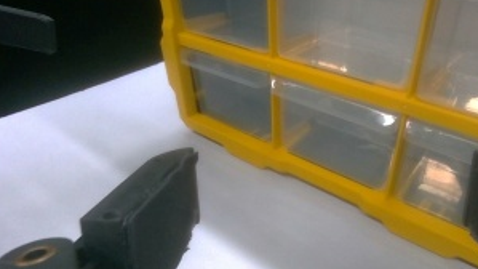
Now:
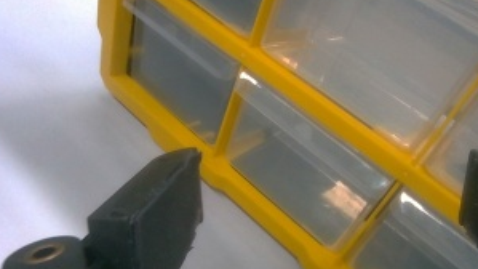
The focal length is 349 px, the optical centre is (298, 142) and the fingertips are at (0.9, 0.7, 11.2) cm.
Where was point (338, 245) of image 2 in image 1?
[385, 185]
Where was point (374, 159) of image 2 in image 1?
[380, 104]
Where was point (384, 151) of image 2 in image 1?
[384, 95]
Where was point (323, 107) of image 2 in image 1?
[334, 81]
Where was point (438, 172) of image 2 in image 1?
[429, 96]
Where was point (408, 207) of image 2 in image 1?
[415, 130]
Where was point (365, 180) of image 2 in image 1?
[379, 122]
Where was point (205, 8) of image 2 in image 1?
[236, 44]
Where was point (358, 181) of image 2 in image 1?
[375, 125]
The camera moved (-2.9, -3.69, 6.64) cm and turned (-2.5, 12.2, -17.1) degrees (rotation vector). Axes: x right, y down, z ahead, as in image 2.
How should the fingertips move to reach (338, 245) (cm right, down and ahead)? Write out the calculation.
In image 1: (385, 185)
Lens distortion: small
With the camera's turn undone = (385, 185) rotated by (2.5, -12.2, 17.1) degrees = (296, 181)
Shift in y = 181 − 245 = -64 px
Pixels from centre = 181 − 142 = 39 px
Depth = (focal length × move down − pixels from centre × move ahead) / shift = (349 × (-3.69) − 39 × 6.64) / (-64) = (-1287.81 − 258.96) / (-64) = -1546.77 / (-64) = 24.2 cm
Right of the camera = (x − centre x) × depth / focal length = (338 − 298) × 24.2 / 349 = 2.8 cm
Down from the camera = (y − centre y) × depth / focal length = (245 − 142) × 24.2 / 349 = 7.1 cm
From the fingertips = (right, down, depth) − fingertips = (2.8, 7.1, 24.2) − (0.9, 0.7, 11.2) = (1.9, 6.4, 13.0) cm
Is that point where the fingertips would close? no
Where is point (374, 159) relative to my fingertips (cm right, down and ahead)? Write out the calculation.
In image 1: (380, 104)
Lens distortion: small
With the camera's turn undone = (380, 104) rotated by (2.5, -12.2, 17.1) degrees = (315, 104)
Shift in x = 315 − 374 = -59 px
Pixels from centre = 315 − 298 = 17 px
Depth = (focal length × move right − pixels from centre × move ahead) / shift = (349 × (-2.9) − 17 × 6.64) / (-59) = (-1012.1 − 112.88) / (-59) = -1124.98 / (-59) = 19.1 cm
Right of the camera = (x − centre x) × depth / focal length = (374 − 298) × 19.1 / 349 = 4.2 cm
Down from the camera = (y − centre y) × depth / focal length = (159 − 142) × 19.1 / 349 = 0.9 cm
From the fingertips = (right, down, depth) − fingertips = (4.2, 0.9, 19.1) − (0.9, 0.7, 11.2) = (3.3, 0.2, 7.9) cm
Is that point where the fingertips would close? no
